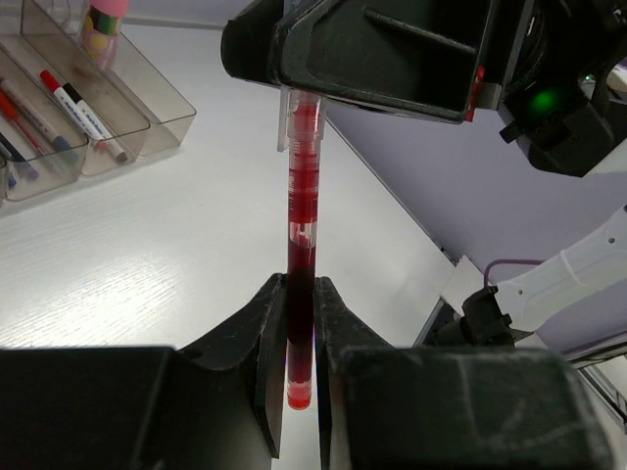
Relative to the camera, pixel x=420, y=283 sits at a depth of 27.5 in.
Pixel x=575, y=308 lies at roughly 29.7 in from the camera.
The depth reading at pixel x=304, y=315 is 5.3 in.
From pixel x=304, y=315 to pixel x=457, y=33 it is 4.4 in.
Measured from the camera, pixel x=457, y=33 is 5.1 in away.
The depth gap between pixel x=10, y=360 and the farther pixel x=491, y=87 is 4.2 in.
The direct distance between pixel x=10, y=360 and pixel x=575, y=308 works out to 35.9 in.
